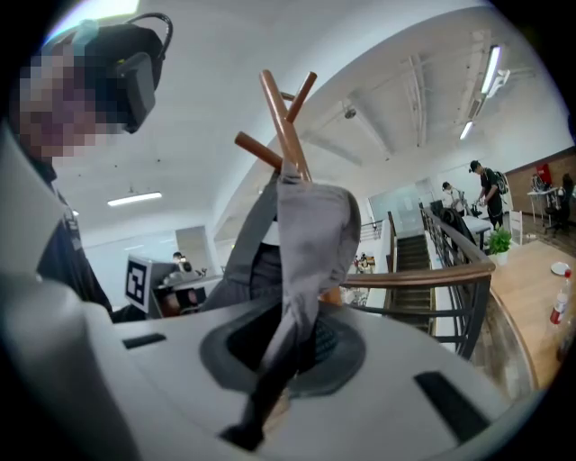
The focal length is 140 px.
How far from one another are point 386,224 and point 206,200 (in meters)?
6.162

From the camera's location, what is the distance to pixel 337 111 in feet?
6.885

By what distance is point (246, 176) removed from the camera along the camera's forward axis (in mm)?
1571

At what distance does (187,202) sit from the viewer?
3390 millimetres

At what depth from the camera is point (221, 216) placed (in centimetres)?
283.3

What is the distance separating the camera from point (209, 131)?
2.120 metres

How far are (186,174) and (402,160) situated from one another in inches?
286.30

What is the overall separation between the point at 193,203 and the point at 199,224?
2.103 ft

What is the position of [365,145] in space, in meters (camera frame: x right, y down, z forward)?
(2.572, -2.822, 3.689)

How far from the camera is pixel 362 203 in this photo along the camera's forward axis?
20.912 feet

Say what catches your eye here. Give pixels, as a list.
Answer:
- cap [311, 233]

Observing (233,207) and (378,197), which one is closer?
(233,207)

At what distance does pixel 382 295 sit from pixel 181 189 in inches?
247.01

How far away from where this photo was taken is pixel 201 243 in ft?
12.733

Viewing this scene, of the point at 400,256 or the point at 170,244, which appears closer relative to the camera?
the point at 170,244

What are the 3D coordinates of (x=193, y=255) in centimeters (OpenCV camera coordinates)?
(-301.8, 78.4, 375.7)

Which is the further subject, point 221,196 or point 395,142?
point 395,142

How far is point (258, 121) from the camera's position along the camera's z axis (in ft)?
3.952
